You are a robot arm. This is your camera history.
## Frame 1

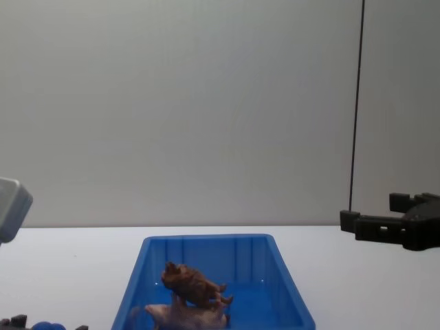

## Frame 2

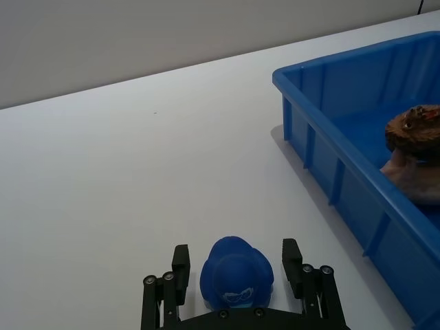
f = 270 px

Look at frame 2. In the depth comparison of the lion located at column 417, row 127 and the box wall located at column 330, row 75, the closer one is the lion.
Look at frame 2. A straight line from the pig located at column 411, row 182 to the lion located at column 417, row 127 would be 0.043 meters long.
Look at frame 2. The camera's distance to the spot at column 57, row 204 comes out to 0.249 meters.
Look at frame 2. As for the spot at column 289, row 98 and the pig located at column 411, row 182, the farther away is the spot at column 289, row 98.
